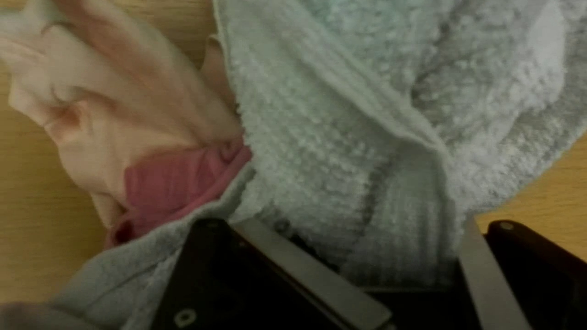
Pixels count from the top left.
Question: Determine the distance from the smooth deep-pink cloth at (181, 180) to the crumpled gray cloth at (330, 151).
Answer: ~7.5 centimeters

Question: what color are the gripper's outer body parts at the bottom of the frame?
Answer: They're mostly black.

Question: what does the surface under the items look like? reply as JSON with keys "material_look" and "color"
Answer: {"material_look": "wood", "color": "yellowish brown"}

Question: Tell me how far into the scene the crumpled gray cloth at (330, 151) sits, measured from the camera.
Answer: ~10.3 centimeters

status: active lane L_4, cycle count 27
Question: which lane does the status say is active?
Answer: The active lane is L_4.

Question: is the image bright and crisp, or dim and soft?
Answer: It's fairly dim and a bit soft.

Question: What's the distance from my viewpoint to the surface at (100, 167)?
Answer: ~15.0 centimeters

